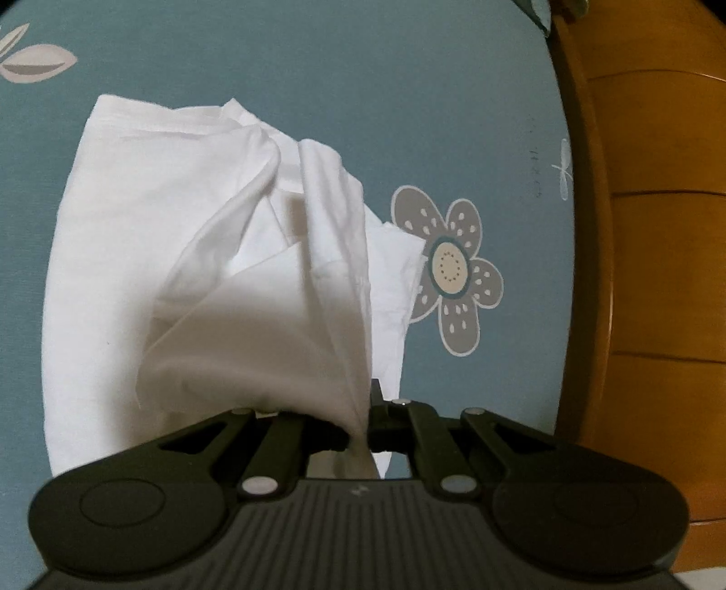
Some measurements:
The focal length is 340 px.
Query: Taking depth into account, what's the distance between point x=296, y=132 and point x=450, y=353?
(A) 200mm (B) 91mm
Result: A
Query: Can you tell me which is farther away, point x=205, y=486 or point x=328, y=242?
(A) point x=205, y=486 (B) point x=328, y=242
Result: B
Query: Range to point x=479, y=174?
(A) 284mm (B) 789mm (C) 473mm (D) 170mm
Result: A
Query: Order point x=450, y=353 and point x=296, y=132 by distance to the camera: which is closest?
(A) point x=296, y=132 (B) point x=450, y=353
Result: A
